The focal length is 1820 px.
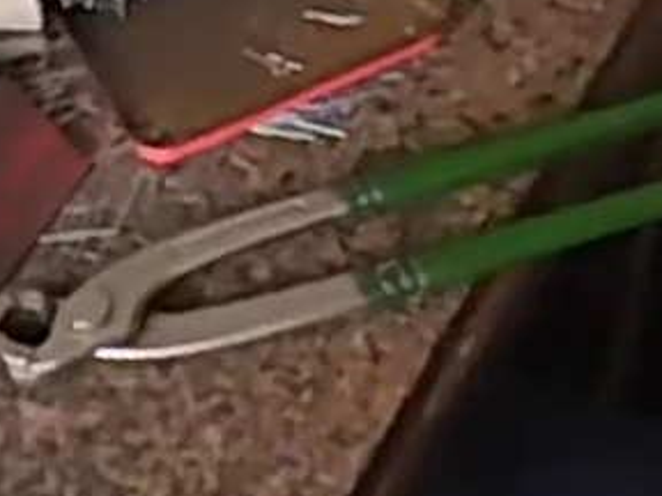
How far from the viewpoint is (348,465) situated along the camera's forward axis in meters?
0.463

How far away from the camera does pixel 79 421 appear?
0.471 m

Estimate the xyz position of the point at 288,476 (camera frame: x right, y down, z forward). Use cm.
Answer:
(-1.1, 5.8, 46.1)

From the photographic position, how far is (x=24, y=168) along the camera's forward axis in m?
0.498

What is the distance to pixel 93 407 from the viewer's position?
473 millimetres

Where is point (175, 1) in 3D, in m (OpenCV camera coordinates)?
(-0.046, -0.073, 0.541)

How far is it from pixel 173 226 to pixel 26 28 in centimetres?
7.3

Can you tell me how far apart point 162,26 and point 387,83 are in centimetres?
6.9

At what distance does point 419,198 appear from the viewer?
0.496 meters

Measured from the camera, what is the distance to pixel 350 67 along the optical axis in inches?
20.73

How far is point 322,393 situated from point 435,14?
128 mm

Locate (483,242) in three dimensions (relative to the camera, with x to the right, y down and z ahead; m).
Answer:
(0.041, -0.002, 0.484)

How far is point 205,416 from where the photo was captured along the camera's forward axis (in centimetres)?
47.1

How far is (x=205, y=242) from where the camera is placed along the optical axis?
0.485 metres

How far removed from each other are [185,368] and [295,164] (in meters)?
0.071

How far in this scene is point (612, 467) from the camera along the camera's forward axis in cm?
63.5
